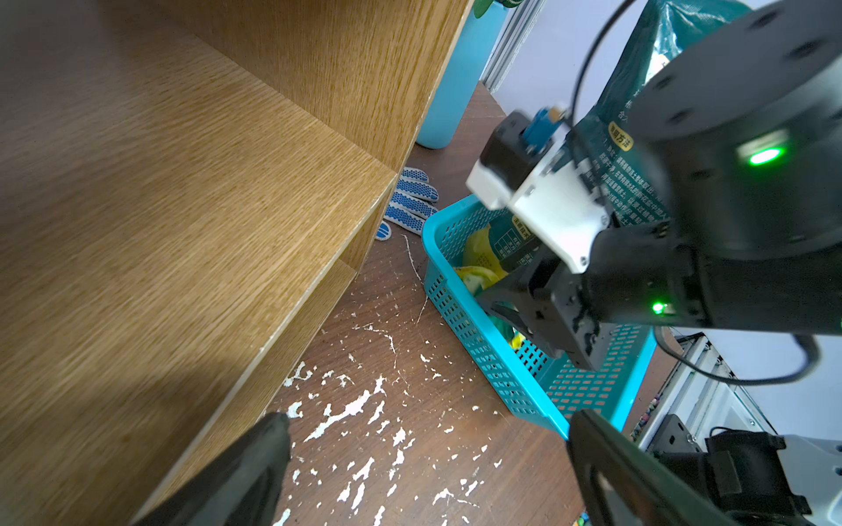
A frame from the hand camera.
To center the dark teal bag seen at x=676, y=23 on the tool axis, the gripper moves 7.1 in right and 5.3 in up.
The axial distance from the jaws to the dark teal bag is 7.7 in.
